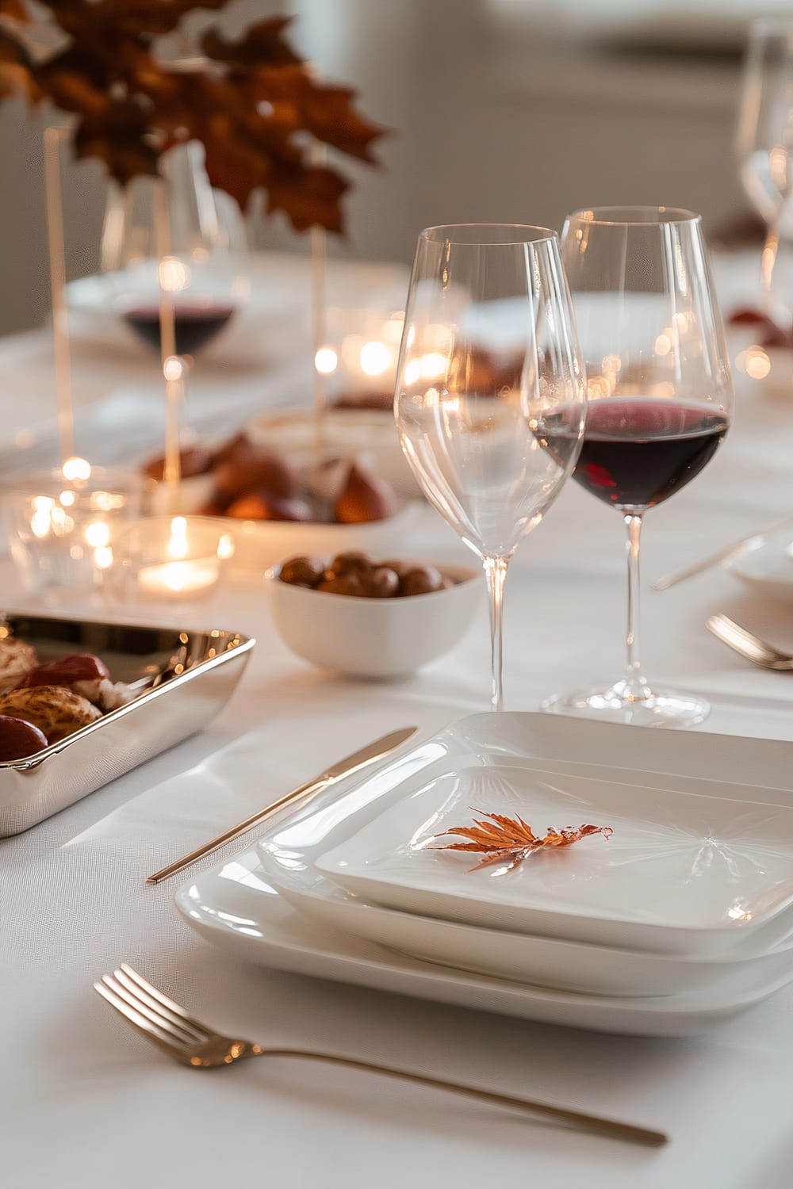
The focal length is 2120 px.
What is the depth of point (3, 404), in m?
1.438
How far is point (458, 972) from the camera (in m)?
0.713
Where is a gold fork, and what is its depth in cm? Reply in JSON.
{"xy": [227, 1053], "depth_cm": 69.4}
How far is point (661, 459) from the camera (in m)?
0.919
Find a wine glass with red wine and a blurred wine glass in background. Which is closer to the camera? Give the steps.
Wine glass with red wine: pixel (641, 399), depth ≈ 92.6 cm
Blurred wine glass in background: pixel (175, 254), depth ≈ 132.1 cm
Depths: 92.6 < 132.1
Closer to the camera: wine glass with red wine
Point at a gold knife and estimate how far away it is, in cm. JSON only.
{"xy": [294, 796], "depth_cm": 85.2}
